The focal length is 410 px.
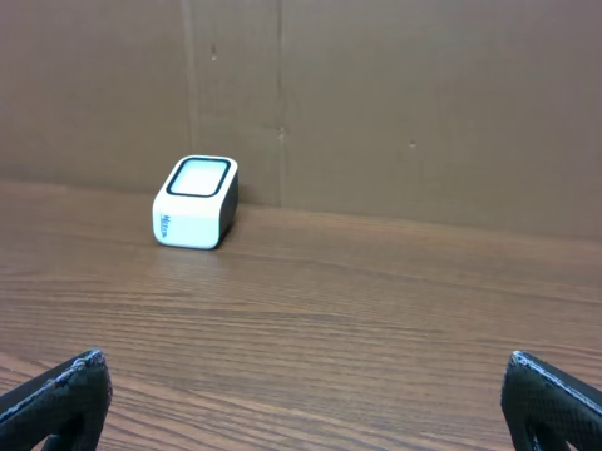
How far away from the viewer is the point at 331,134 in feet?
1.966

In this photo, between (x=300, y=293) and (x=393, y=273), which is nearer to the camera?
(x=300, y=293)

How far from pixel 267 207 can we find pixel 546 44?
0.439 m

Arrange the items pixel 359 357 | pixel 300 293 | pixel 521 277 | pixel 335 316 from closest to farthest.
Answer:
pixel 359 357 → pixel 335 316 → pixel 300 293 → pixel 521 277

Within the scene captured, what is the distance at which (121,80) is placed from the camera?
25.25 inches

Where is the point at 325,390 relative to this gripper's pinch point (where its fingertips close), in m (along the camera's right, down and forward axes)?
(0.019, 0.098, 0.231)

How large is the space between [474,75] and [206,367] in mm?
477

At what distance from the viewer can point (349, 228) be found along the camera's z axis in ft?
1.946

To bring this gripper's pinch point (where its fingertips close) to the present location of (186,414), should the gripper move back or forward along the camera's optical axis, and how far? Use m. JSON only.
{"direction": "forward", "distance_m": 0.208}

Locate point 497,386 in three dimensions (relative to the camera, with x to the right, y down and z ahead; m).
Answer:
(0.162, 0.133, 0.332)

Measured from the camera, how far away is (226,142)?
2.103ft

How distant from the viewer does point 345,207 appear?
63.9cm

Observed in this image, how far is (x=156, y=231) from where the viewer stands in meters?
0.528

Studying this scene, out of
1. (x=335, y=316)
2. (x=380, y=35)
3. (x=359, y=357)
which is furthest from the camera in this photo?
(x=380, y=35)

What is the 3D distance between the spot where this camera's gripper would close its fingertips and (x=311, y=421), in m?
0.232

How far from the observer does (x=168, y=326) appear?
392 mm

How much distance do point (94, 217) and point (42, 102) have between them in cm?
25.0

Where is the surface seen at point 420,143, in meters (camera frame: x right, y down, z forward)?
(0.170, -0.117, 0.576)

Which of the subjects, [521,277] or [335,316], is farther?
[521,277]

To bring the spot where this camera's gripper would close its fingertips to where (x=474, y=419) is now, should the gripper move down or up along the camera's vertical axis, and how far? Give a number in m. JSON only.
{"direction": "down", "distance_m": 0.111}

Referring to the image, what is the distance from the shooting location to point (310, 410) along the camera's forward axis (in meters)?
0.308

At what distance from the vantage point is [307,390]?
32.6cm

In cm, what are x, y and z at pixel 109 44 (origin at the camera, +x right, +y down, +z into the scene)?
(-29.4, -27.9, 62.2)

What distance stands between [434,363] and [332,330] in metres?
0.096

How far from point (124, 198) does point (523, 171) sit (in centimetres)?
61.7

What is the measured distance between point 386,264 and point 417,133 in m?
0.200
